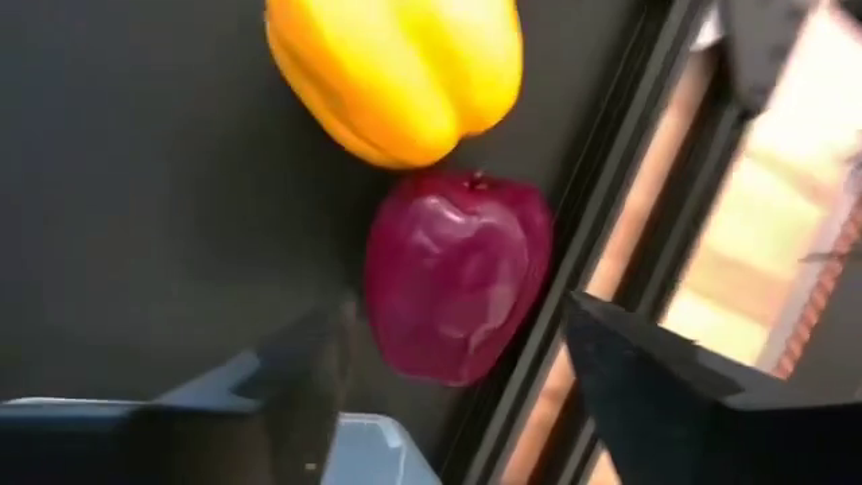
For my lab report, what is the width of the maroon fruit at x=458, y=276?
About 6.4 cm.
Using depth, how far is the maroon fruit at x=458, y=276 from the yellow pepper at x=398, y=68?
They're about 6.7 cm apart.
Depth estimate for the yellow pepper at x=398, y=68, please.
Estimated at 12.7 cm.
How far back from the lens is the maroon fruit at x=458, y=276?
Roughly 14.7 cm.
